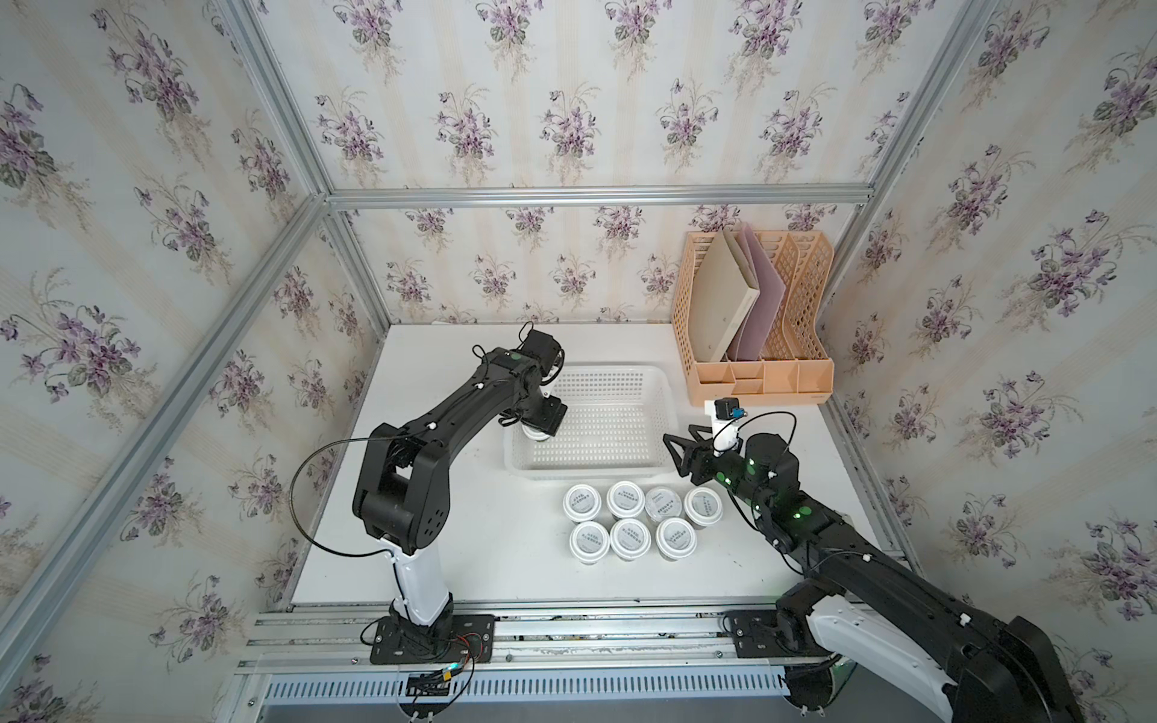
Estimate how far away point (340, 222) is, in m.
0.991
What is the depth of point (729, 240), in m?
0.995
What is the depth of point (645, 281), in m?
1.189
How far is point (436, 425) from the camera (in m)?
0.524
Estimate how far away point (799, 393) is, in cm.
103.2
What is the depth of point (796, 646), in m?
0.674
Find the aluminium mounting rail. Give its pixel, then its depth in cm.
(823, 643), 62.2 cm
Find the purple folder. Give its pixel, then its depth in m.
(748, 345), 1.065 m
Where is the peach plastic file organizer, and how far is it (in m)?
(746, 305), 0.901 m
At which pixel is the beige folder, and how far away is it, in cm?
(721, 282), 101.3 cm
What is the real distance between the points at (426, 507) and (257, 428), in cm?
51.9
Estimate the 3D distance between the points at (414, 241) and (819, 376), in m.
1.041
